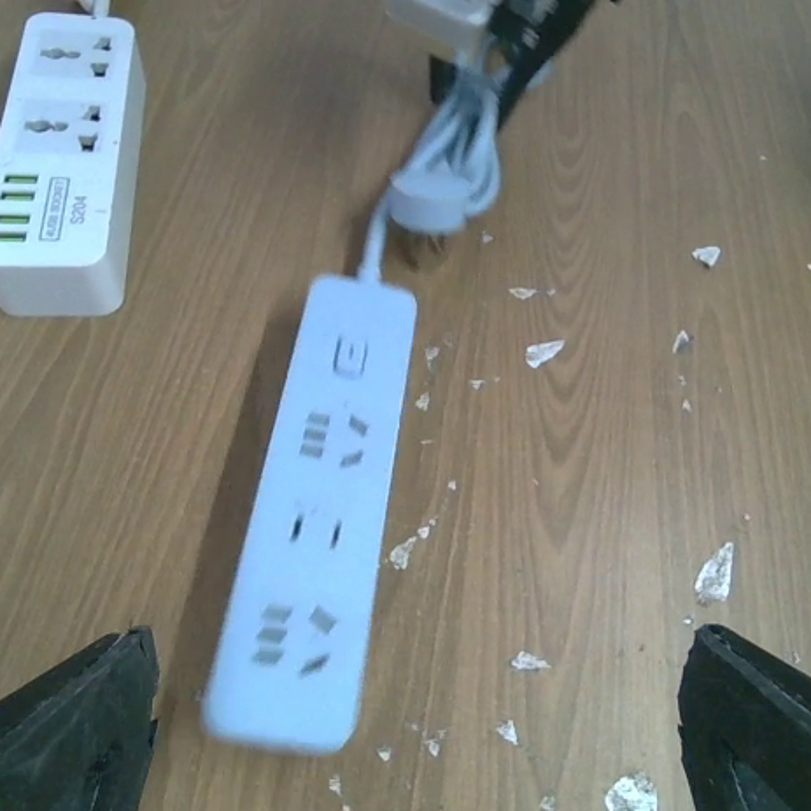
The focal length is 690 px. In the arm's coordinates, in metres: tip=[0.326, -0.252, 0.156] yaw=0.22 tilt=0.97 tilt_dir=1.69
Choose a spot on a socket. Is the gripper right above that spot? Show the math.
Socket: at (282, 692)
Where the gripper would land: (353, 758)
Gap right in the picture ≈ -0.023 m
Gap up in the picture ≈ 0.015 m
Picture right, in the arm's axes = (cos(yaw), sin(yaw)) = (cos(0.22), sin(0.22)) = (0.976, 0.218)
Picture up, in the arm's axes = (-sin(yaw), cos(yaw)) = (-0.218, 0.976)
Move = gap right × picture right + gap up × picture up = -0.023 × (0.976, 0.218) + 0.015 × (-0.218, 0.976) = (-0.026, 0.010) m
Target = tip + move = (0.326, -0.252) + (-0.026, 0.010) = (0.300, -0.242) m
Distance to move = √((-0.026)² + 0.010²) = 0.028 m
Lined up (within 0.02 m)? 0.028 ≥ 0.02, so no
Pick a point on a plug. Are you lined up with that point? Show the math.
Plug: at (53, 228)
Where the gripper would land: (353, 758)
Gap right in the picture ≈ -0.126 m
Gap up in the picture ≈ 0.183 m
Picture right, in the arm's axes = (cos(yaw), sin(yaw)) = (cos(0.22), sin(0.22)) = (0.976, 0.218)
Picture up, in the arm's axes = (-sin(yaw), cos(yaw)) = (-0.218, 0.976)
Move = gap right × picture right + gap up × picture up = -0.126 × (0.976, 0.218) + 0.183 × (-0.218, 0.976) = (-0.163, 0.151) m
Target = tip + move = (0.326, -0.252) + (-0.163, 0.151) = (0.163, -0.101) m
Distance to move = √((-0.163)² + 0.151²) = 0.222 m
Lined up (within 0.02 m)? 0.222 ≥ 0.02, so no
